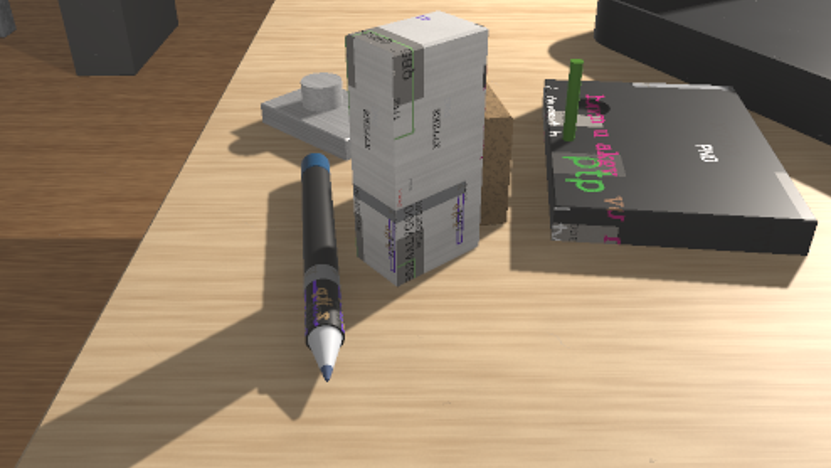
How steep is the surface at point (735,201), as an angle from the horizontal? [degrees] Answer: 0°.
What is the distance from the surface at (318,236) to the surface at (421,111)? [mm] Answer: 62mm.
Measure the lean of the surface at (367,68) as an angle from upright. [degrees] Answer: 0°.
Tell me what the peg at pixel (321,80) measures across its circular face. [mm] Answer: 19mm.
